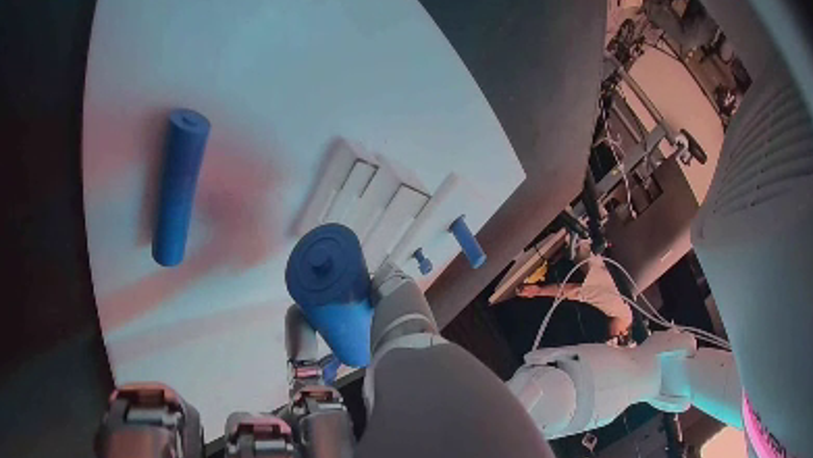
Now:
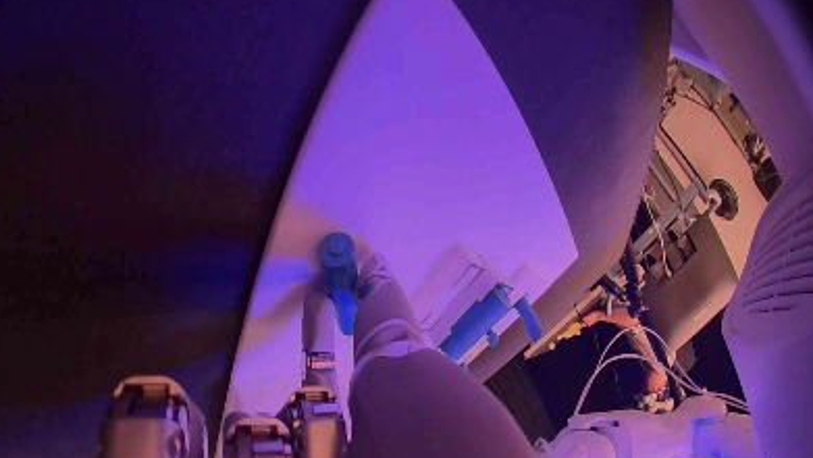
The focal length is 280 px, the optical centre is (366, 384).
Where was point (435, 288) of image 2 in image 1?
[323, 198]
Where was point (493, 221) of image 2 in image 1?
[388, 111]
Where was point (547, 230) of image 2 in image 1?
[475, 132]
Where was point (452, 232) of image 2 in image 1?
[327, 123]
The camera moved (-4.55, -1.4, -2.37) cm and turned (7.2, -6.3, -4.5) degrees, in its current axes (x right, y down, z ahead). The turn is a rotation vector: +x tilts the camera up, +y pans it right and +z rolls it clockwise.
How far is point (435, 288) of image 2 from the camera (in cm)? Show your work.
In image 1: (323, 198)
Lens distortion: too large to triangulate
Estimated depth ≈ 16.9 cm
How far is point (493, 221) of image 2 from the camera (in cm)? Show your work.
In image 1: (388, 111)
Lens distortion: too large to triangulate
Estimated depth ≈ 15.0 cm
